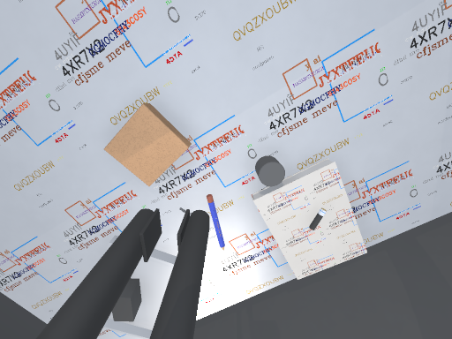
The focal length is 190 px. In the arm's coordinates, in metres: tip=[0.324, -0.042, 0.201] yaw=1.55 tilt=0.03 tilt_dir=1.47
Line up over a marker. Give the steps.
Marker: at (215, 221)
Spot straight below the gripper: (205, 141)
Error right in the picture: about 0.017 m
Error up in the picture: about -0.153 m
Picture right, in the arm's axes = (cos(yaw), sin(yaw)) = (cos(1.55), sin(1.55)) = (0.021, 1.000)
Picture up, in the arm's axes = (-sin(yaw), cos(yaw)) = (-1.000, 0.021)
Move = error right * picture right + error up * picture up = 0.017 * (0.021, 1.000) + (-0.153) * (-1.000, 0.021) = (0.153, 0.014) m
New position = tip + move = (0.324, -0.042) + (0.153, 0.014) = (0.477, -0.028) m
Length of the move = sqrt(0.153^2 + 0.014^2) = 0.154 m
Already lined up (within 0.02 m)? 0.154 >= 0.02, so no
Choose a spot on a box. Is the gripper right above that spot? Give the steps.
Box: at (147, 144)
Spot straight below the gripper: (205, 141)
Error right in the picture: about -0.088 m
Error up in the picture: about 0.000 m
Picture right, in the arm's axes = (cos(yaw), sin(yaw)) = (cos(1.55), sin(1.55)) = (0.021, 1.000)
Picture up, in the arm's axes = (-sin(yaw), cos(yaw)) = (-1.000, 0.021)
Move = error right * picture right + error up * picture up = -0.088 * (0.021, 1.000) + 0.000 * (-1.000, 0.021) = (-0.002, -0.088) m
New position = tip + move = (0.324, -0.042) + (-0.002, -0.088) = (0.322, -0.130) m
Length of the move = sqrt((-0.002)^2 + (-0.088)^2) = 0.088 m
Lined up (within 0.02 m)? 0.088 >= 0.02, so no
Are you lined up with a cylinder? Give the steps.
Cylinder: at (269, 170)
Spot straight below the gripper: (205, 141)
Error right in the picture: about 0.104 m
Error up in the picture: about -0.038 m
Picture right, in the arm's axes = (cos(yaw), sin(yaw)) = (cos(1.55), sin(1.55)) = (0.021, 1.000)
Picture up, in the arm's axes = (-sin(yaw), cos(yaw)) = (-1.000, 0.021)
Move = error right * picture right + error up * picture up = 0.104 * (0.021, 1.000) + (-0.038) * (-1.000, 0.021) = (0.040, 0.103) m
New position = tip + move = (0.324, -0.042) + (0.040, 0.103) = (0.364, 0.061) m
Length of the move = sqrt(0.040^2 + 0.103^2) = 0.110 m
Lined up (within 0.02 m)? 0.110 >= 0.02, so no
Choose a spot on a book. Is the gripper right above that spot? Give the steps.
Book: at (299, 211)
Spot straight below the gripper: (205, 141)
Error right in the picture: about 0.171 m
Error up in the picture: about -0.122 m
Picture right, in the arm's axes = (cos(yaw), sin(yaw)) = (cos(1.55), sin(1.55)) = (0.021, 1.000)
Picture up, in the arm's axes = (-sin(yaw), cos(yaw)) = (-1.000, 0.021)
Move = error right * picture right + error up * picture up = 0.171 * (0.021, 1.000) + (-0.122) * (-1.000, 0.021) = (0.126, 0.168) m
New position = tip + move = (0.324, -0.042) + (0.126, 0.168) = (0.450, 0.126) m
Length of the move = sqrt(0.126^2 + 0.168^2) = 0.210 m
Lined up (within 0.02 m)? 0.210 >= 0.02, so no
